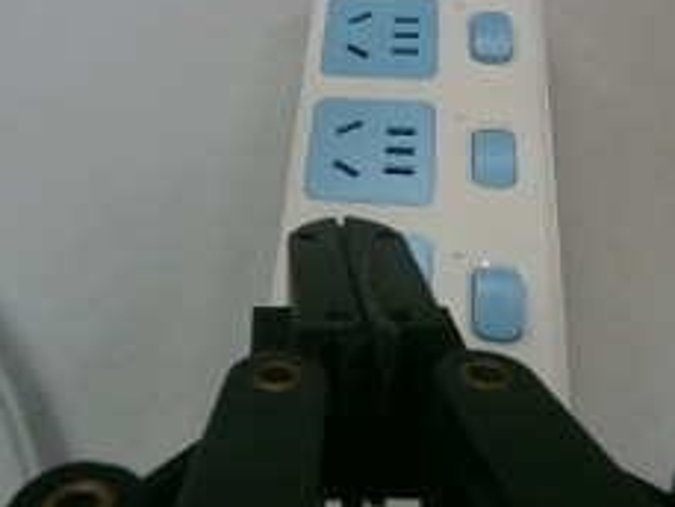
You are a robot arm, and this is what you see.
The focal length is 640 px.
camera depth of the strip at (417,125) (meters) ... 0.183
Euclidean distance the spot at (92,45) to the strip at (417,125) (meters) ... 0.136
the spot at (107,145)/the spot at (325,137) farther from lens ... spot at (107,145)
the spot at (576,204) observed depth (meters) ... 0.204
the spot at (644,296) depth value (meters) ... 0.191
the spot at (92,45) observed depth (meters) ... 0.237
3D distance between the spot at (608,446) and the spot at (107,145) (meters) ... 0.180
